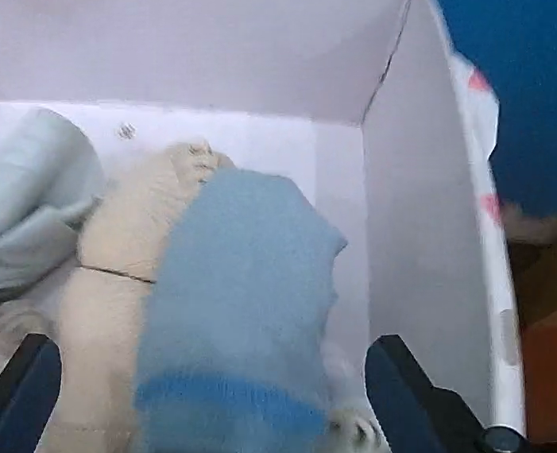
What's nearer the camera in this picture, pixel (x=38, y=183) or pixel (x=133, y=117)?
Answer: Pixel (x=38, y=183).
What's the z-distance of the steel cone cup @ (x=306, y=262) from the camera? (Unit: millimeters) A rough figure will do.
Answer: Not in this picture.
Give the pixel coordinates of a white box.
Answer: (x=133, y=44)
